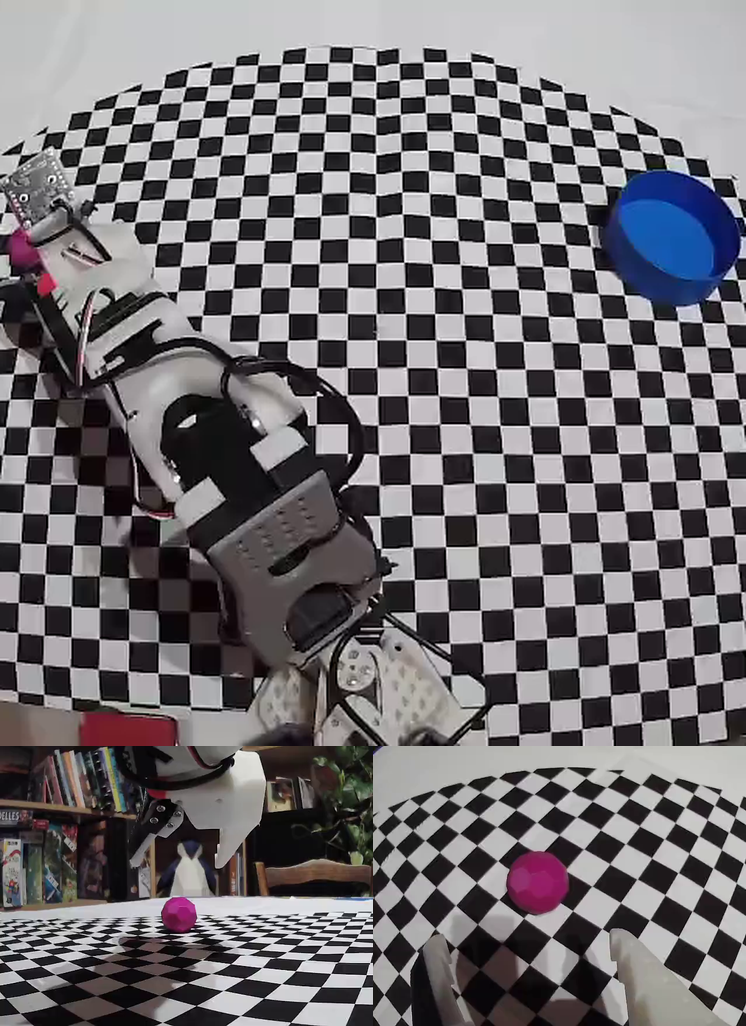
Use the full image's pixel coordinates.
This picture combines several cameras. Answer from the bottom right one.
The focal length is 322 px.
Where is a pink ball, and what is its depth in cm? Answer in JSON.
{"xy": [538, 882], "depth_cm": 16.1}
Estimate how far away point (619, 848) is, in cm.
21.0
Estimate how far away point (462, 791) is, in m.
0.240
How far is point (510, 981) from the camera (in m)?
0.162
